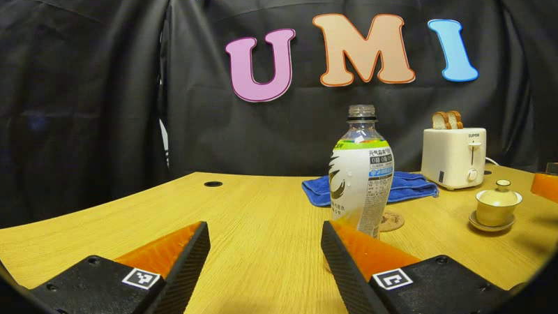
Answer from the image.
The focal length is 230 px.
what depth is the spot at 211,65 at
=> about 93.5cm
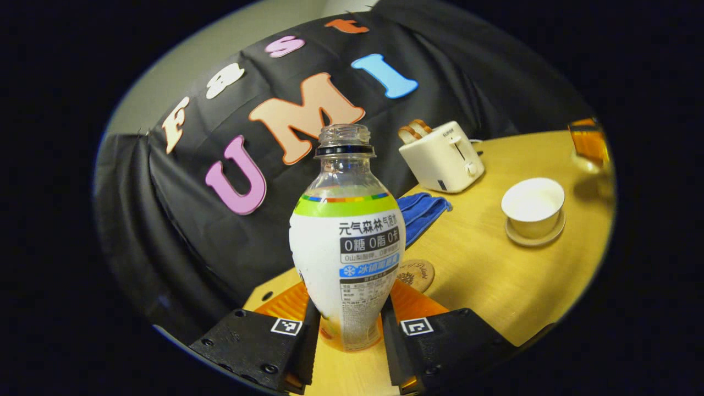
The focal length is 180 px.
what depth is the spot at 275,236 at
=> about 74.6cm
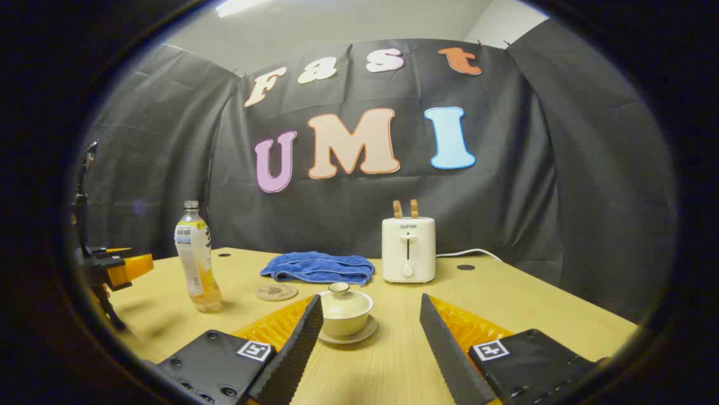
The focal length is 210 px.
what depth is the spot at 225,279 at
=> about 46.2cm
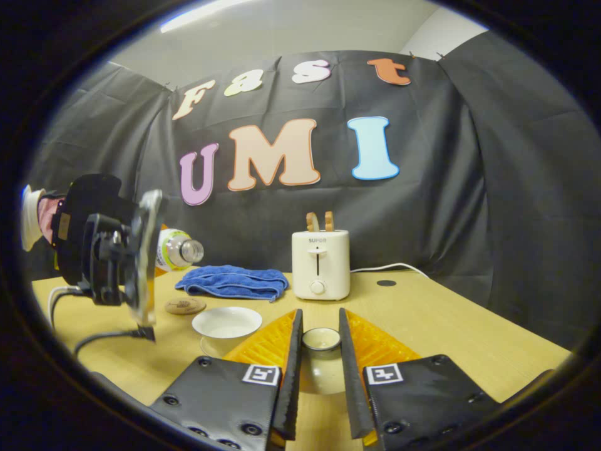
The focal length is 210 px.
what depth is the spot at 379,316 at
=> about 34.1cm
